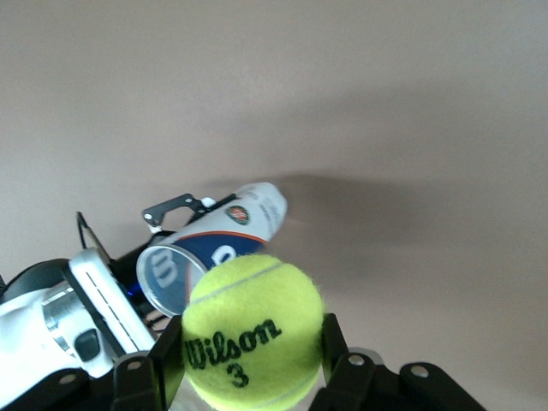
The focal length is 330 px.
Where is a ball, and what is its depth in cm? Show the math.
Location: (253, 312)
Edges: (183, 332), (320, 332)
Size in the image = 320 − 183 = 137 px
Actual size ≈ 5.6 cm
Distance = focal length × actual size ÷ size in the image = 330 × 5.6 ÷ 137 = 13.5 cm
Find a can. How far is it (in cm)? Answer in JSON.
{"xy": [236, 229], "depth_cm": 28.4}
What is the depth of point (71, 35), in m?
0.53
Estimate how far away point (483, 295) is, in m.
0.41
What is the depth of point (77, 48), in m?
0.53
